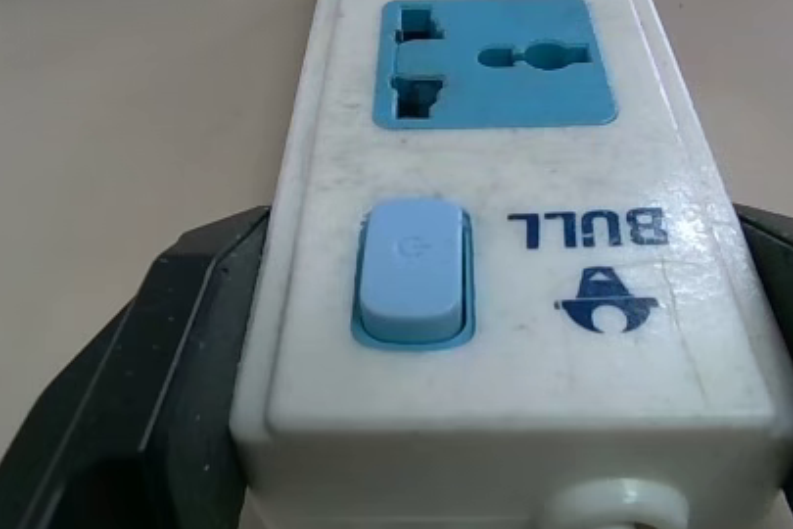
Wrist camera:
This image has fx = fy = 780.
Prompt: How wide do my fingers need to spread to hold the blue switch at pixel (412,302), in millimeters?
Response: Looks like 11mm.

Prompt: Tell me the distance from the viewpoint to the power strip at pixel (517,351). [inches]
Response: I'd say 3.0in.

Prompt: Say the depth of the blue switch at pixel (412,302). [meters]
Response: 0.077m, roughly.

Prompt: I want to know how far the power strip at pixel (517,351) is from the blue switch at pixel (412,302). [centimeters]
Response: Roughly 1.1cm in a straight line.

